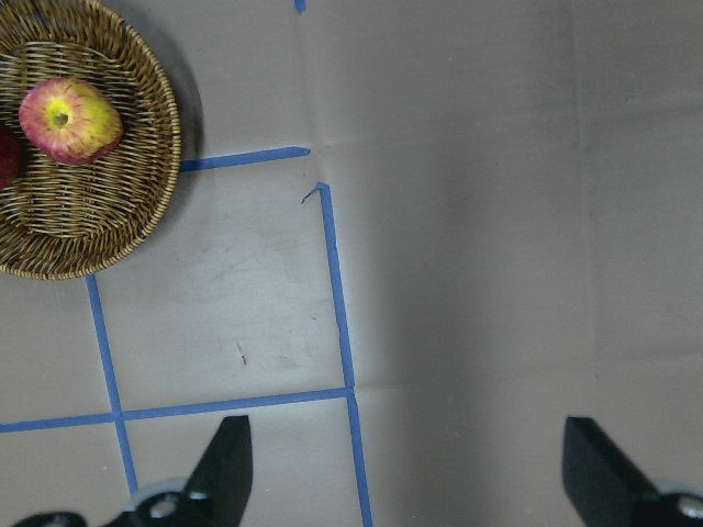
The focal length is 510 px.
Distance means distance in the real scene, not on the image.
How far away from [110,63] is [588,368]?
0.53m

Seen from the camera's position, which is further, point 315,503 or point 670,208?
point 315,503

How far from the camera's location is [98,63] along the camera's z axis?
1.495 ft

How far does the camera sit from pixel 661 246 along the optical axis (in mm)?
482

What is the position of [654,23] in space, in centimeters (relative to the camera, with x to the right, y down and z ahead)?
(25.5, -20.9, 44.4)

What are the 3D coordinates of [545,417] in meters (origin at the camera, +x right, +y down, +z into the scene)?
(0.184, 0.154, 0.512)

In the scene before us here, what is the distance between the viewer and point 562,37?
17.60 inches

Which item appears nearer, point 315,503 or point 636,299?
point 636,299

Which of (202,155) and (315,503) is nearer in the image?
(202,155)

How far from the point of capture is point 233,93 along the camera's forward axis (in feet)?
1.51

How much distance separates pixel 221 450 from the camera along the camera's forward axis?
0.12 meters

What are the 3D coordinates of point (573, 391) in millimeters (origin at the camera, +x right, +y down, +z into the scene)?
(211, 127, 508)

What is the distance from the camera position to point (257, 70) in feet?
1.50

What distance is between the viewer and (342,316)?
0.49 m

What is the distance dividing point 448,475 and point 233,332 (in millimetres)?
262

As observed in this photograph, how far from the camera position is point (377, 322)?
49.7 centimetres

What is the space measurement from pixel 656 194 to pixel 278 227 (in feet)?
1.16

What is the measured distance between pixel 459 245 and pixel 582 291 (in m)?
0.13

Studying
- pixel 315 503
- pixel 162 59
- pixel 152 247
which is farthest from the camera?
pixel 315 503

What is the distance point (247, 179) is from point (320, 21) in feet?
0.50

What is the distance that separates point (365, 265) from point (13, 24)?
0.38 meters

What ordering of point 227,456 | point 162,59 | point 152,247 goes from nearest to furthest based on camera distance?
point 227,456 < point 162,59 < point 152,247

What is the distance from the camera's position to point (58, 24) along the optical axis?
0.45 m
